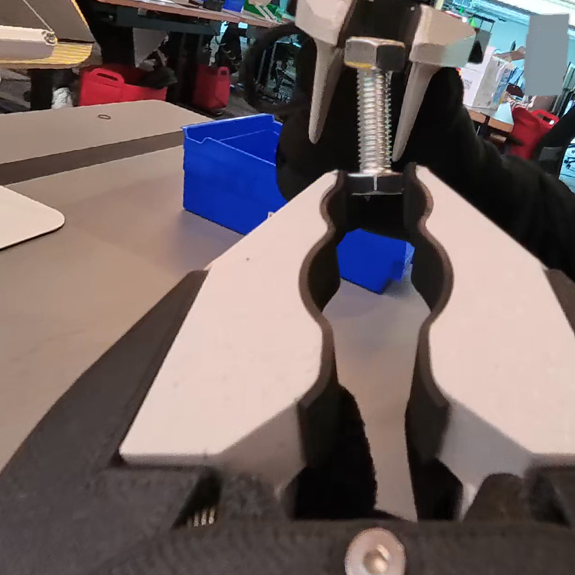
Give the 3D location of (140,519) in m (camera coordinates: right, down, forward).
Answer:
(-0.015, 0.026, 0.065)

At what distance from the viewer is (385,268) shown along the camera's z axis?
0.53 m

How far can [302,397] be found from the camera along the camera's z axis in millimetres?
74

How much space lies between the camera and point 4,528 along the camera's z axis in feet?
0.22

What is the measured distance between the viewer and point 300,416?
2.84 inches

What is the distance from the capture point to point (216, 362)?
81 mm

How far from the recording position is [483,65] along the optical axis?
1.72 meters

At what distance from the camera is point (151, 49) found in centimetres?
306.8

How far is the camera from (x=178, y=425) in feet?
0.24

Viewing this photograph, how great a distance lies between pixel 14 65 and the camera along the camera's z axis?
1.456ft

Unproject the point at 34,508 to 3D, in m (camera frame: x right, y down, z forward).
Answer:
(-0.028, 0.025, 0.068)
